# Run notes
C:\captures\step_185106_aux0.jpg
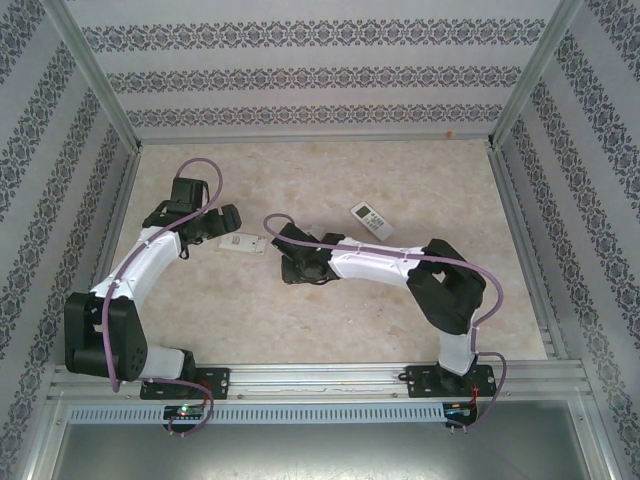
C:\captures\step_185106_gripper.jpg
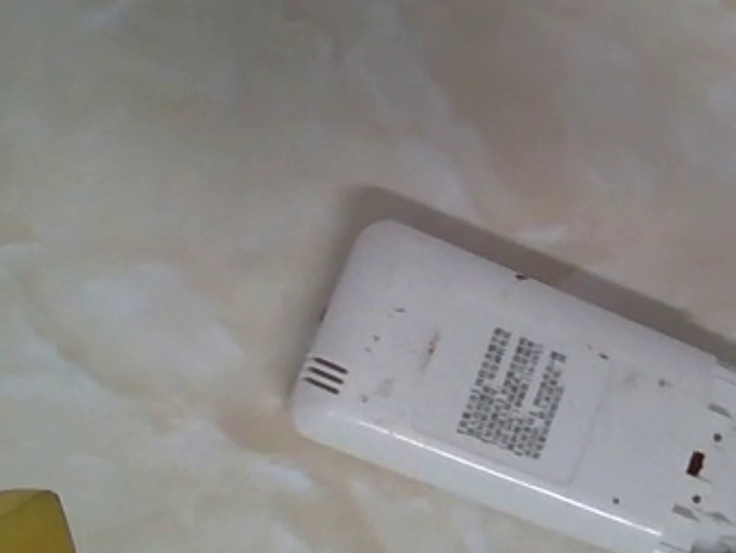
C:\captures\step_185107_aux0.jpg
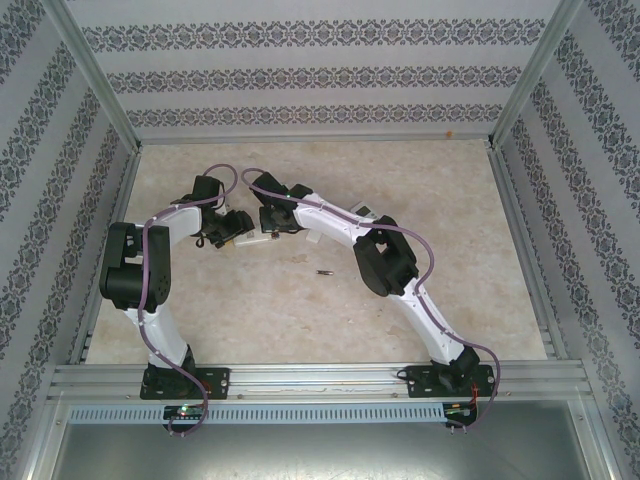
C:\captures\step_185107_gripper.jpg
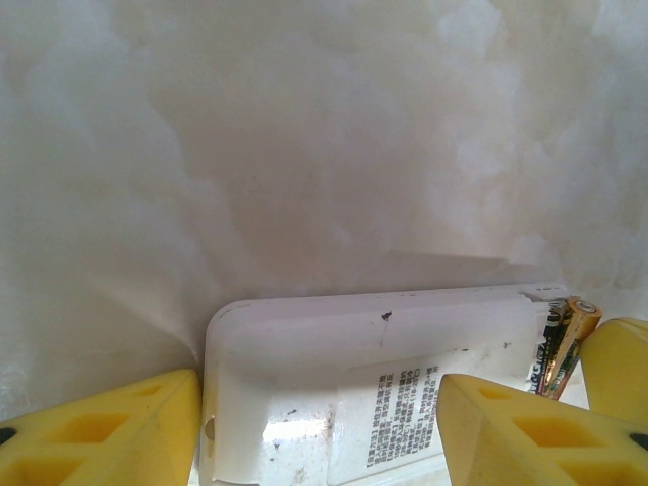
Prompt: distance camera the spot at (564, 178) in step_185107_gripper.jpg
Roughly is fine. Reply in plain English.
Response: That's 0.13 m.

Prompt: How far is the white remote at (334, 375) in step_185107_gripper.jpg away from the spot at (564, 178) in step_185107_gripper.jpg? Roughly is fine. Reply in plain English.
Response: I'd say 0.11 m.

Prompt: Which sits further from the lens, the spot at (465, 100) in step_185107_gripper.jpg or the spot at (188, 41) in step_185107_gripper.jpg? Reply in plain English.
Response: That would be the spot at (465, 100) in step_185107_gripper.jpg.

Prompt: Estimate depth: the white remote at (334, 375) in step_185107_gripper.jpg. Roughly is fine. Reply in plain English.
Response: About 0.09 m.

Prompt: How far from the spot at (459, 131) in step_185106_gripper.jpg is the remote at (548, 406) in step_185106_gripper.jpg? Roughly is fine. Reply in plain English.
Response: The distance is about 0.07 m.

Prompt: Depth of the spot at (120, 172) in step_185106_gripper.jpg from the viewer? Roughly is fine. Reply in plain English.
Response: The depth is 0.21 m.

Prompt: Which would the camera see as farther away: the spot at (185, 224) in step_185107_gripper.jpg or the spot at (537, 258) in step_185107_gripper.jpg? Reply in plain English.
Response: The spot at (537, 258) in step_185107_gripper.jpg is the more distant one.

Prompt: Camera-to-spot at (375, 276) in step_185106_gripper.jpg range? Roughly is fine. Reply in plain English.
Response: It's about 0.20 m away.

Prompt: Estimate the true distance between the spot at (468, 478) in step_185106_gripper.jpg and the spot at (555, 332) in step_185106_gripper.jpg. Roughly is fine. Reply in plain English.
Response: approx 0.04 m

